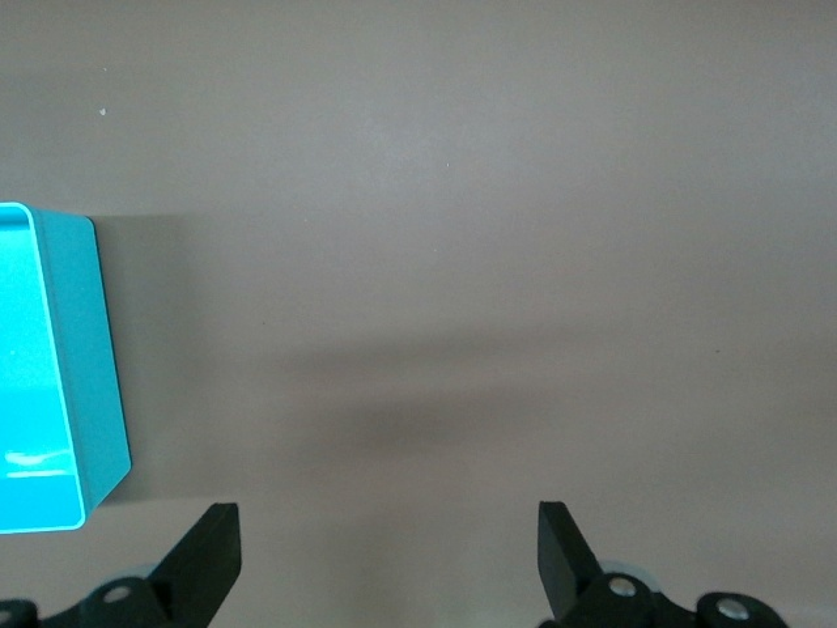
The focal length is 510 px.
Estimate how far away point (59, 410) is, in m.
0.579
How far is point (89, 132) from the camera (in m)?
0.523
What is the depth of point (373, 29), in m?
0.505
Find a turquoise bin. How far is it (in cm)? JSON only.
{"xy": [42, 463], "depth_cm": 59.2}
